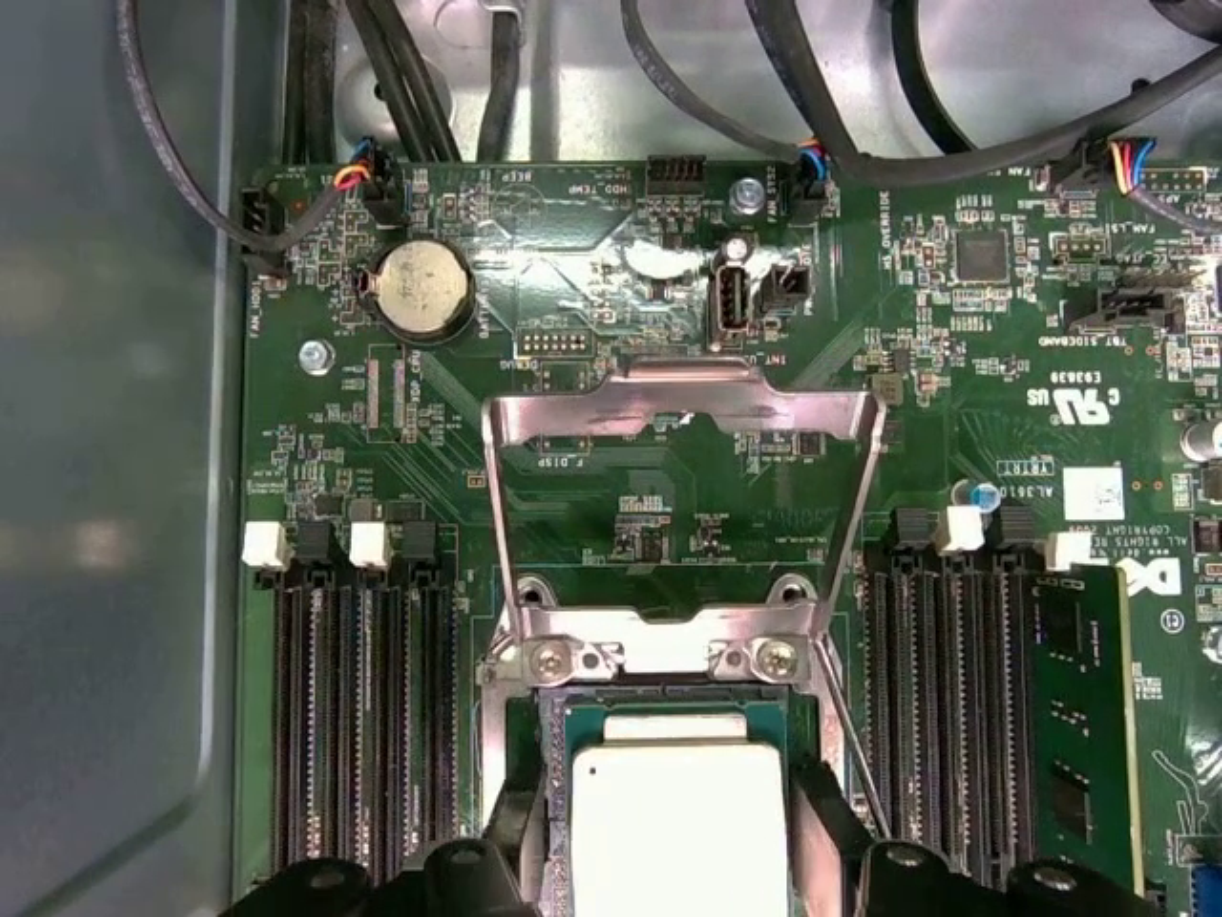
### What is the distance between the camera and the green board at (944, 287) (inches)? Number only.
6.5

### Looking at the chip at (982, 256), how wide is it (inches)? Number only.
0.4

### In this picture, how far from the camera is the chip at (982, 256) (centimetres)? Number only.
16.6

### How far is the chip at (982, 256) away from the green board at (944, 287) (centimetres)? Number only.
1.1

